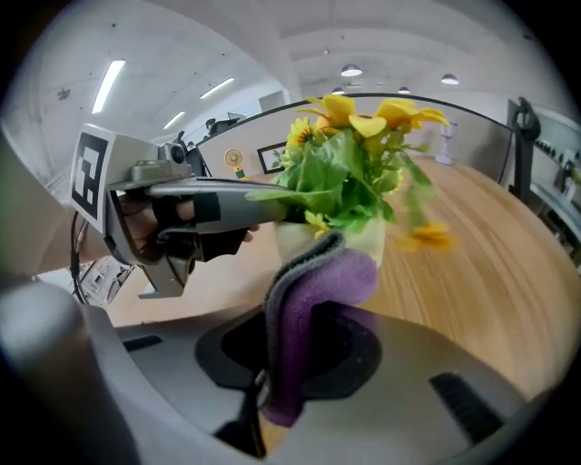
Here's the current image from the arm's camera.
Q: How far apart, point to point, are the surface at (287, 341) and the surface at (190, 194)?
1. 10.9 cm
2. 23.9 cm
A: 1
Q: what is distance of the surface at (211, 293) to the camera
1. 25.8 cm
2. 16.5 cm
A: 2
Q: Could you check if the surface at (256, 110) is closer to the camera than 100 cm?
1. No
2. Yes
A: 1
